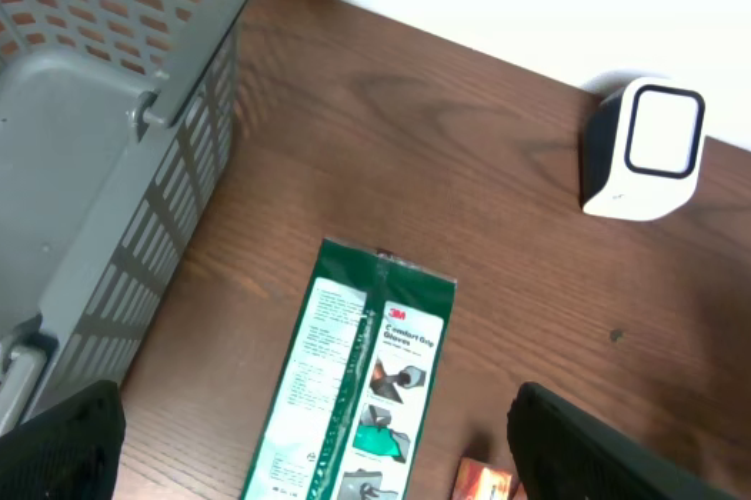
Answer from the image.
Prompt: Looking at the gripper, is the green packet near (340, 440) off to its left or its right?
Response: Right

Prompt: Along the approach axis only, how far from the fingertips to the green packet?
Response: 8.5in

